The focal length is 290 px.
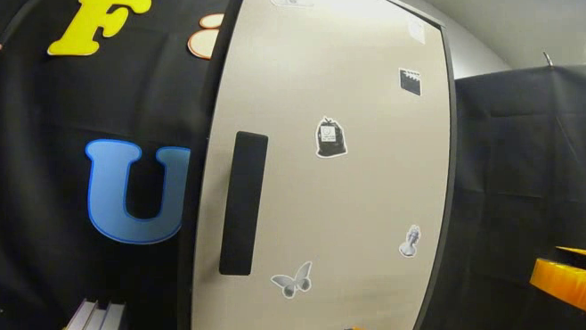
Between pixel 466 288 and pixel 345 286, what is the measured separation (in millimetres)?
976

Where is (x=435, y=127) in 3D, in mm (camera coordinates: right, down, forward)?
(212, -69, 384)

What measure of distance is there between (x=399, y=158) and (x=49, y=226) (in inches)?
33.00

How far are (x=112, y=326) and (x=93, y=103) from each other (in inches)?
25.38

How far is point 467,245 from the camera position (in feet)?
3.190

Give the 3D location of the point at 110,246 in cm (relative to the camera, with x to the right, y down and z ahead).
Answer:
(-48.6, 23.4, 61.7)

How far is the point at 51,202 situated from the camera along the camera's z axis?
55.8 cm

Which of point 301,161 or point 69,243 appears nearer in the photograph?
point 301,161

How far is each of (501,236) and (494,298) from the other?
283 mm

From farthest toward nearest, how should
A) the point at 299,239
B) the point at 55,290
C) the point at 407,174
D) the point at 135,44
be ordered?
the point at 135,44
the point at 55,290
the point at 407,174
the point at 299,239

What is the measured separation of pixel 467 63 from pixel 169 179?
1625 millimetres

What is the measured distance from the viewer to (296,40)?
0.313 m

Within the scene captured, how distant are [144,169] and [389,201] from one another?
2.033 feet

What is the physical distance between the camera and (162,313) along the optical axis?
0.643 m

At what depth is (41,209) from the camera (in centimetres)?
54.1

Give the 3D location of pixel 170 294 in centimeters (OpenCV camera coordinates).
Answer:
(-34.1, 40.3, 66.2)

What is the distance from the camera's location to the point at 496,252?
2.866 ft

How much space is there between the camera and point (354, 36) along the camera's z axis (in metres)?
0.346

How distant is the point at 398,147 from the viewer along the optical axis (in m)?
0.353

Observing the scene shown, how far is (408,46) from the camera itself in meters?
0.382

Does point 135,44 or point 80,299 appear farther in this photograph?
point 135,44

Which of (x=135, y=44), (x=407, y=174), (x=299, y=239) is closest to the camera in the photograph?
(x=299, y=239)

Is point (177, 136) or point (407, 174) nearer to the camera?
point (407, 174)
